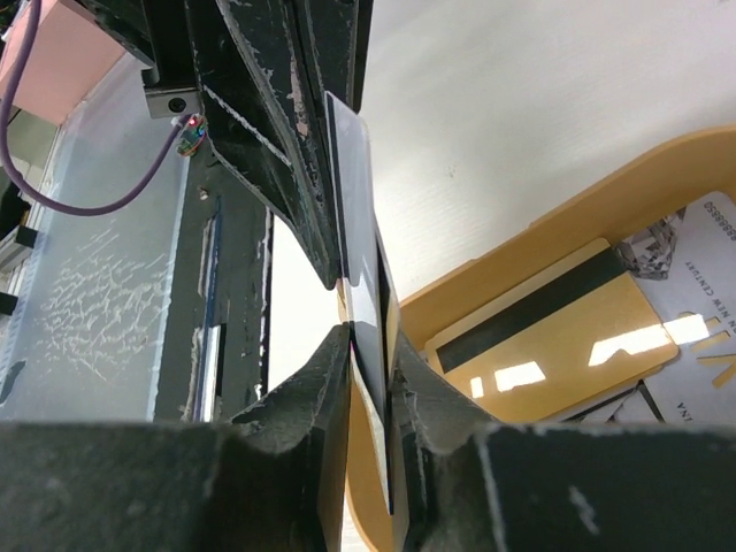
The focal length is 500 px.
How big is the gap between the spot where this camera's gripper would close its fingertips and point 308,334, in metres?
0.155

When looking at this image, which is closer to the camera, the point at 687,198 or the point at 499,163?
the point at 687,198

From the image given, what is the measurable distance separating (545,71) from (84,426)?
10.82 inches

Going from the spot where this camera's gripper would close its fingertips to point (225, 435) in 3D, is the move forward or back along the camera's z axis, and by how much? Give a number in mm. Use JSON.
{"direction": "back", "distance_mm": 112}

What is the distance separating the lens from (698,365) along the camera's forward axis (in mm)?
161

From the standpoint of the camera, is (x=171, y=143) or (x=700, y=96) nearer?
(x=700, y=96)

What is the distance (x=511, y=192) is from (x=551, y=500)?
0.748ft

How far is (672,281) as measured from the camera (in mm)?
175

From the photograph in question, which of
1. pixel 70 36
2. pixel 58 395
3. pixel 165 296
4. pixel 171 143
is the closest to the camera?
pixel 165 296

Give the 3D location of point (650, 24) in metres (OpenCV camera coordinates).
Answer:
(0.131, -0.117, 0.228)

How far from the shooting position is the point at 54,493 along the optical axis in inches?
1.24

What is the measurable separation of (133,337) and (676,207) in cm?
40.8

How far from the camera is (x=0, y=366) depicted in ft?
2.031

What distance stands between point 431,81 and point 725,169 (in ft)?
0.612

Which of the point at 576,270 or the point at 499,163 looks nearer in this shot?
the point at 576,270

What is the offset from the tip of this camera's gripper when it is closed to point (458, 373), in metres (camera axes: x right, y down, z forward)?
(0.040, 0.025, 0.064)

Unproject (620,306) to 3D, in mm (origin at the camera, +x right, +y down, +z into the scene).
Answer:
(93, 11, 181)

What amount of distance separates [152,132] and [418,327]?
484 mm

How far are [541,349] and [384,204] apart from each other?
0.138 meters

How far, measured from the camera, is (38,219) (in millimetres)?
762

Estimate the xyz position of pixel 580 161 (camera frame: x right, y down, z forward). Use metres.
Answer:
(0.097, -0.052, 0.226)

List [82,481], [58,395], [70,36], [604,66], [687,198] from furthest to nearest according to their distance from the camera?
[70,36]
[58,395]
[604,66]
[687,198]
[82,481]

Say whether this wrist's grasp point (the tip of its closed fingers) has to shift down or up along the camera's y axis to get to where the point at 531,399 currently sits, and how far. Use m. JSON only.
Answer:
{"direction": "down", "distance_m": 0.030}

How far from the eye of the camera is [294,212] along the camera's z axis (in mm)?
155

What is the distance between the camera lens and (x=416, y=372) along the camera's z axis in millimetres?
103

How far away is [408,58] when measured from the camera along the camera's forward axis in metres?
0.332

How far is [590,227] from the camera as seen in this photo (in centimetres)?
18.8
